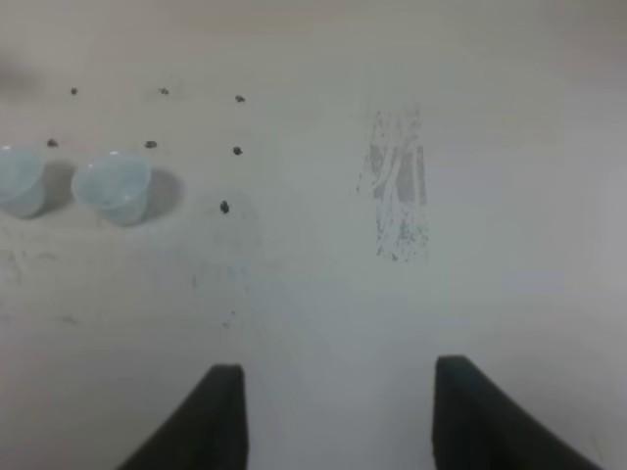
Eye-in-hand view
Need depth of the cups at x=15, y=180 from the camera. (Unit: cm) about 47 cm
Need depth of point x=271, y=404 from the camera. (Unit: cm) about 38 cm
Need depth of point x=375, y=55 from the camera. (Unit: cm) about 60 cm
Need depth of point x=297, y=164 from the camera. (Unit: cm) about 51 cm
